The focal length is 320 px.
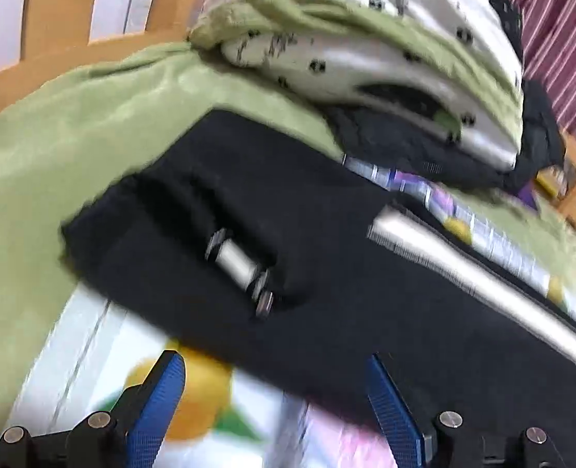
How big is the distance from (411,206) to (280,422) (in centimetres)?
26.0

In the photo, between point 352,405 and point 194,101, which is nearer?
point 352,405

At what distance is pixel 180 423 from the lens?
4.86 inches

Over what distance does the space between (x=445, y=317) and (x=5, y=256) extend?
1.059 ft

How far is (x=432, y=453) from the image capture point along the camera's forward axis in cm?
5.8

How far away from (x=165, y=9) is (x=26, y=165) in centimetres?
41.1

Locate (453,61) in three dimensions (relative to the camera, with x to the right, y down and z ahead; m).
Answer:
(0.242, -0.261, 0.376)

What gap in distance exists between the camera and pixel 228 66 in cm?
52.6

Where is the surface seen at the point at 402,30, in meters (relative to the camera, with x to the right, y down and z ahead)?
(0.166, -0.301, 0.375)

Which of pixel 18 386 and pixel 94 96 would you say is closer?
pixel 18 386

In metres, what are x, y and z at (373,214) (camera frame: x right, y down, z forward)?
(0.078, -0.019, 0.287)

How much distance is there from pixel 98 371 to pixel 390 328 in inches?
7.16

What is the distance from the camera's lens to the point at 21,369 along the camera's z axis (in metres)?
0.10

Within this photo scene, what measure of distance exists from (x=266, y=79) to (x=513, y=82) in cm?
43.2

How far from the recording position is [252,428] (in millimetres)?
133

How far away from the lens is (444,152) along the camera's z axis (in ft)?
1.48

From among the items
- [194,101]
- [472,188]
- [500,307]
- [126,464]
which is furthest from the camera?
[472,188]

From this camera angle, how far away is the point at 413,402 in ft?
0.24

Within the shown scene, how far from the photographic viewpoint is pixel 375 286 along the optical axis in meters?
0.23

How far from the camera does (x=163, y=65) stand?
16.64 inches

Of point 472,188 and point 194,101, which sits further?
point 472,188

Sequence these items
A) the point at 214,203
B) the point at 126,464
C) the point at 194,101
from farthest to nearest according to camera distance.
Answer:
the point at 194,101 > the point at 214,203 > the point at 126,464

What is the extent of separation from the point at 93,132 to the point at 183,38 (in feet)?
1.26
